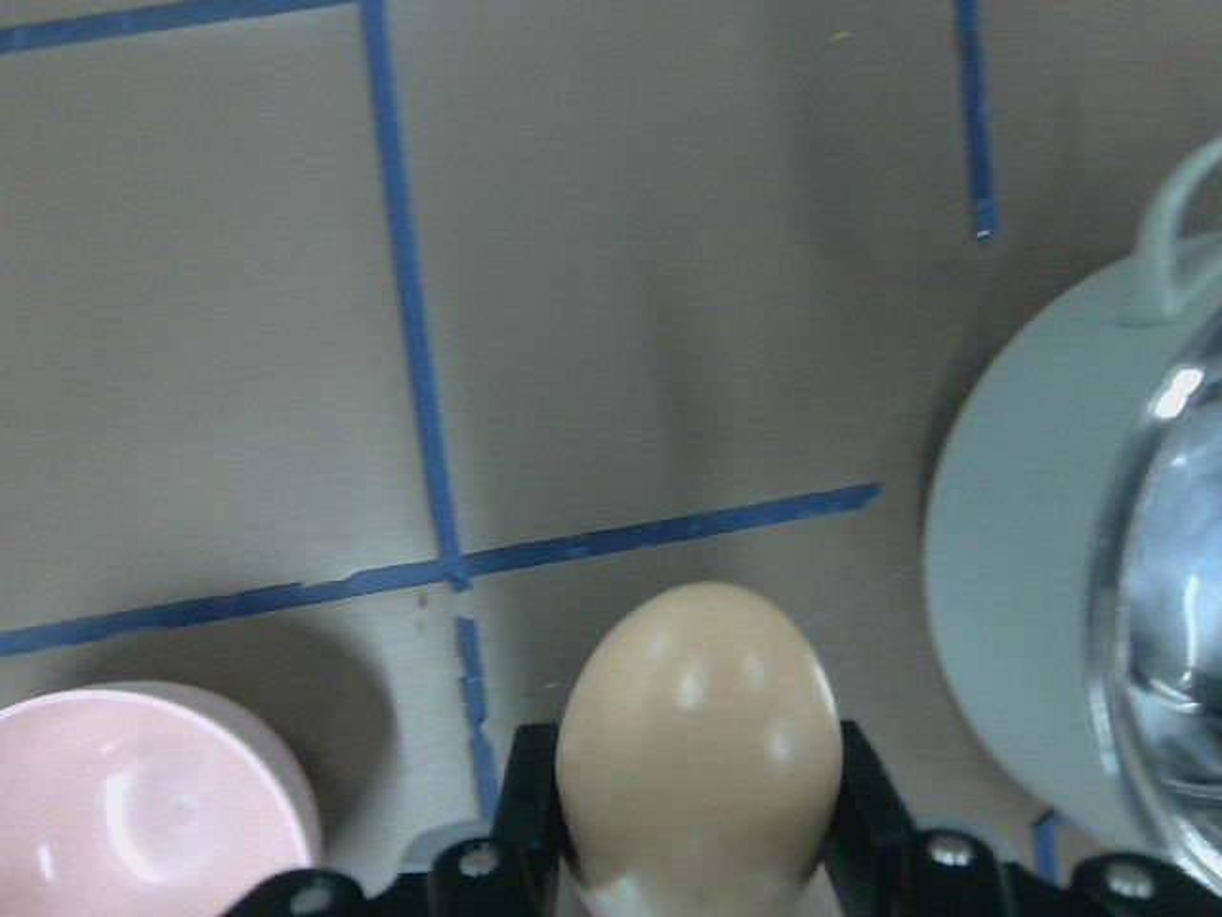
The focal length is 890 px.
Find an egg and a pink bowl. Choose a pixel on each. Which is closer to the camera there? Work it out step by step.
Egg: at (697, 753), depth ≈ 13.0 cm
Pink bowl: at (155, 801), depth ≈ 33.5 cm
Comparison: 13.0 < 33.5
Answer: egg
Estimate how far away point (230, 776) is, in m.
0.347
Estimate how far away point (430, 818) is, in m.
0.359
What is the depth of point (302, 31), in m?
0.338
